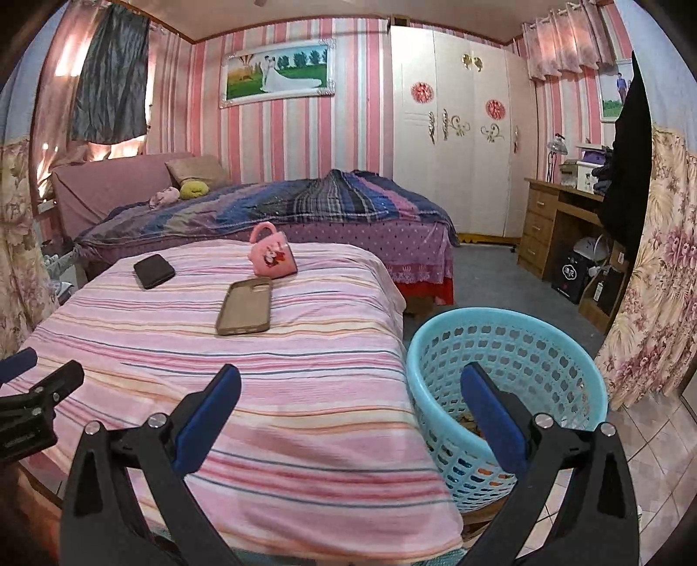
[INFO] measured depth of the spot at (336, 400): 0.2m
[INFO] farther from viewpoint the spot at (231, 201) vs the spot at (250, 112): the spot at (250, 112)
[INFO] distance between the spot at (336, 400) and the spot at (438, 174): 2.4m
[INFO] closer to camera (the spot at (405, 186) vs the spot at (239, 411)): the spot at (239, 411)
